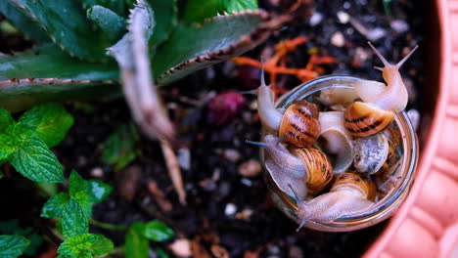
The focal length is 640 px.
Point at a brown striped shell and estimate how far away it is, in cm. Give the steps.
Pixel: (366, 119)
Edge pixels: (344, 120), (393, 117)
Size in pixels = √((393 − 344)² + (120 − 117)²) = 49 px
Physical size ≈ 2.5 cm
Distance = focal length × physical size ÷ size in pixels = 640 × 2.5 ÷ 49 = 32.7 cm
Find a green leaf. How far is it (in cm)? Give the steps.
Pixel: (206, 44)
Edge pixels: (153, 66), (264, 20)
Size in pixels = √((264 − 153)² + (66 − 20)²) = 120 px
Physical size ≈ 6.1 cm
Distance = focal length × physical size ÷ size in pixels = 640 × 6.1 ÷ 120 = 32.5 cm
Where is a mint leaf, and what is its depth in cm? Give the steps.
Pixel: (33, 155)
Edge pixels: (8, 127), (56, 182)
Size in pixels = √((56 − 8)² + (182 − 127)²) = 73 px
Physical size ≈ 3.8 cm
Distance = focal length × physical size ÷ size in pixels = 640 × 3.8 ÷ 73 = 33.3 cm
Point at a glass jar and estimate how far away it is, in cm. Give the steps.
Pixel: (400, 167)
Edge pixels: (298, 85), (387, 218)
Size in pixels = √((387 − 298)² + (218 − 85)²) = 160 px
Physical size ≈ 8.5 cm
Distance = focal length × physical size ÷ size in pixels = 640 × 8.5 ÷ 160 = 34.0 cm
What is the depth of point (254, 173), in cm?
42.3
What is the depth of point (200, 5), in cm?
36.1
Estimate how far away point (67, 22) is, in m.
0.347
